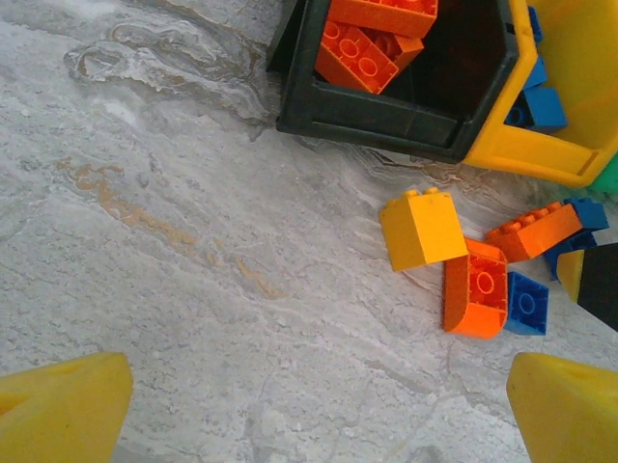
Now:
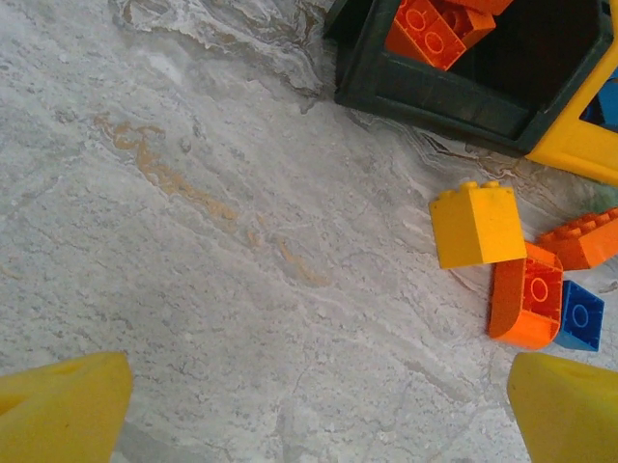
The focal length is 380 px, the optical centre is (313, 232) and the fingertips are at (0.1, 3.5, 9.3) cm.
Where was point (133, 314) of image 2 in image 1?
[104, 338]
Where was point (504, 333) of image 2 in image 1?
[456, 325]
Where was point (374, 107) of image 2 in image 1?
[313, 131]
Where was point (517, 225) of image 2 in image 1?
[456, 225]
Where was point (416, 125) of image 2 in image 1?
[355, 144]
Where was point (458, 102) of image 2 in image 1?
[391, 120]
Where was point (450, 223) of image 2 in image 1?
[397, 229]
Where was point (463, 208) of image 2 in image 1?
[406, 215]
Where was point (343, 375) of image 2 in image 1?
[306, 378]
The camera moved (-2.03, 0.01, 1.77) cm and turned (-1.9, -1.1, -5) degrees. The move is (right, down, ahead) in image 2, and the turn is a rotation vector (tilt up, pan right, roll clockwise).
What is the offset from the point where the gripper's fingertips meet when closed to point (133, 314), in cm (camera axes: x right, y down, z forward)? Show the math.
In image 1: (104, 338)
Lens distortion: small
Without the rotation = (104, 338) rotated by (1.9, 1.1, 5) degrees = (107, 306)
Disparity in x = 107 - 133 = -26 px
Pixels from centre = 107 - 313 = -206 px
Depth = (focal length · move right - pixels from centre · move ahead) / disparity = (380 · (-2.03) - (-206) · 1.77) / (-26) = (-771.4 - (-364.62)) / (-26) = -406.78 / (-26) = 15.6 cm
Right of the camera = (x - centre x) · depth / focal length = (133 - 313) · 15.6 / 380 = -7.4 cm
Down from the camera = (y - centre y) · depth / focal length = (314 - 232) · 15.6 / 380 = 3.4 cm
Offset = (right, down, depth) - fingertips = (-7.4, 3.4, 15.6) - (0.1, 3.5, 9.3) = (-7.5, -0.1, 6.3) cm
Would closing now pinch that exact spot? no
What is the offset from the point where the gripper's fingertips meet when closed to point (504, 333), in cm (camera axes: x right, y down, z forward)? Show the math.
In image 1: (456, 325)
Lens distortion: small
Without the rotation = (456, 325) rotated by (1.9, 1.1, 5) degrees = (455, 325)
Disparity in x = 455 - 504 = -49 px
Pixels from centre = 455 - 313 = 142 px
Depth = (focal length · move right - pixels from centre · move ahead) / disparity = (380 · (-2.03) - 142 · 1.77) / (-49) = (-771.4 - 251.34) / (-49) = -1022.74 / (-49) = 20.9 cm
Right of the camera ≈ 10.7 cm
Down from the camera ≈ 5.6 cm
Offset = (right, down, depth) - fingertips = (10.7, 5.6, 20.9) - (0.1, 3.5, 9.3) = (10.6, 2.1, 11.6) cm
Would closing now pinch that exact spot? no
